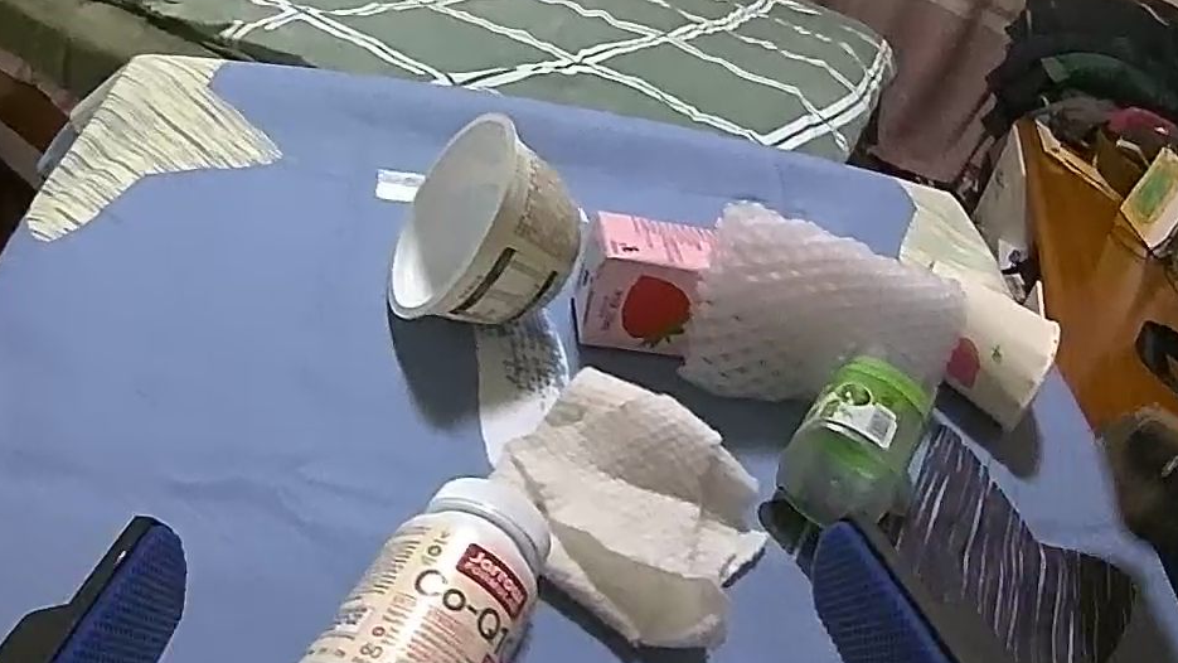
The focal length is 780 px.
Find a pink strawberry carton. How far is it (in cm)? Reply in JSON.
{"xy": [643, 296], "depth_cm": 33.1}
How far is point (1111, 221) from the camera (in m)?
1.286
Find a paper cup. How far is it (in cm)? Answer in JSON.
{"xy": [993, 353], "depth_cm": 34.2}
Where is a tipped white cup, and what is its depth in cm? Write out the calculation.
Pixel: (485, 240)
Opposite edges: (459, 322), (528, 146)
Size in pixels = √((528 - 459)² + (322 - 146)²) = 189 px
Real size ≈ 7.6 cm
Distance from the camera = focal length × real size / size in pixels = 780 × 7.6 / 189 = 31.4 cm
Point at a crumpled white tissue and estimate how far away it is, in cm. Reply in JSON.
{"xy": [643, 511], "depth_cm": 26.6}
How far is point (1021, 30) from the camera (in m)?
2.061
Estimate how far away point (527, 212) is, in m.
0.301
